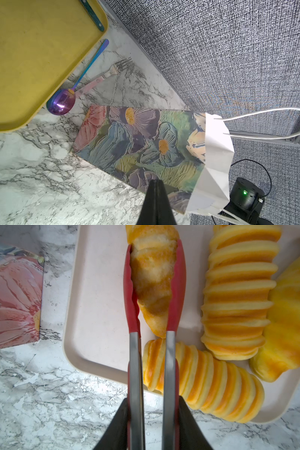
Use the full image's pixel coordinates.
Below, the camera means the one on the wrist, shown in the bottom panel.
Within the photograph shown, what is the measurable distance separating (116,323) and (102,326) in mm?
20

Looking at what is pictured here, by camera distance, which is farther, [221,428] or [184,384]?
[221,428]

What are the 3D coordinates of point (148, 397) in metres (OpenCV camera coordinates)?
(-0.003, 0.083, 0.191)

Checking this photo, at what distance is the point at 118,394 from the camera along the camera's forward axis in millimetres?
194

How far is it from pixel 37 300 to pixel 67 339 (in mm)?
61

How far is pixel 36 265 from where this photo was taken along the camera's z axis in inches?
6.18

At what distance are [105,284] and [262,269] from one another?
16.9cm

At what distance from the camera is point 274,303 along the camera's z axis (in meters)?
0.126

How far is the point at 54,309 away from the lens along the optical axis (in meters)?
0.177

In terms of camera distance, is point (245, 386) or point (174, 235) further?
point (245, 386)

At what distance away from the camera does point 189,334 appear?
0.555ft

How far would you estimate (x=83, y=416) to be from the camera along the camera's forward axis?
0.671 ft

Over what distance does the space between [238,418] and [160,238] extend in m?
0.191

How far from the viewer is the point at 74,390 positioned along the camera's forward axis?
0.198 metres

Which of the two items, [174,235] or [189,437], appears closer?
[189,437]

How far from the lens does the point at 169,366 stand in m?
0.081

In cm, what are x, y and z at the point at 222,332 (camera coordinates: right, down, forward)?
(7.6, -0.5, 13.2)
